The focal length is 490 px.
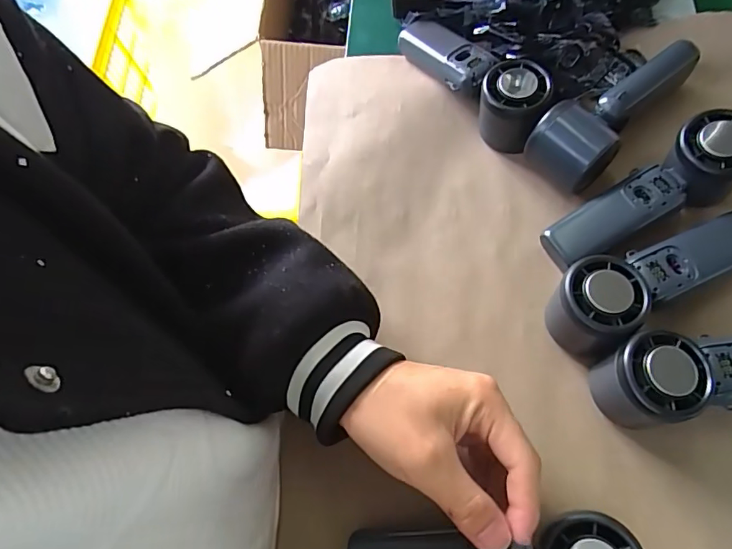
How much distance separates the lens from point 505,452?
0.25 m

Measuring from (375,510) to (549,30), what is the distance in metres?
0.41

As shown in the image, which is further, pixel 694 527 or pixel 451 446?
pixel 694 527

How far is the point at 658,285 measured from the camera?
1.042 ft

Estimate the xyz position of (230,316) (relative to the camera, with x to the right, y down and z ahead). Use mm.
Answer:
(-75, 23, 282)

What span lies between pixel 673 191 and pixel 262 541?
36.2 centimetres

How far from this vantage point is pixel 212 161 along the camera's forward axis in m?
0.35

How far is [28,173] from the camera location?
0.629 ft

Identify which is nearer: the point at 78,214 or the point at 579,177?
the point at 78,214

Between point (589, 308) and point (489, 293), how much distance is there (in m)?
0.09

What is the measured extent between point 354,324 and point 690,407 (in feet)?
0.66

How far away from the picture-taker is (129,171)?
0.30 meters

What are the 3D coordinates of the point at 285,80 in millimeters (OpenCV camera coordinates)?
(-114, -280, 720)

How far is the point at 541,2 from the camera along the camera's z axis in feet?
1.32

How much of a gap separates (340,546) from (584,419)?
184mm

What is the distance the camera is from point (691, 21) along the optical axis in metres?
0.42

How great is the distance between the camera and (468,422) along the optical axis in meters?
0.25

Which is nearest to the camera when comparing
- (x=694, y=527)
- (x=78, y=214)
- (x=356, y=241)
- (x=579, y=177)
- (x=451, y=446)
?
(x=78, y=214)

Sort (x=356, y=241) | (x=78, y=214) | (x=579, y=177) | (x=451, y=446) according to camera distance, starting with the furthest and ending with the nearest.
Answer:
(x=356, y=241) > (x=579, y=177) > (x=451, y=446) > (x=78, y=214)

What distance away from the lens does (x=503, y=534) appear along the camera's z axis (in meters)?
0.24

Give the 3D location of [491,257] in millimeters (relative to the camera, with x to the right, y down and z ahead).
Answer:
(100, -14, 383)

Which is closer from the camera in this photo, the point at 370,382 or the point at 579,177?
the point at 370,382

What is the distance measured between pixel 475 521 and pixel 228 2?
4.113 ft
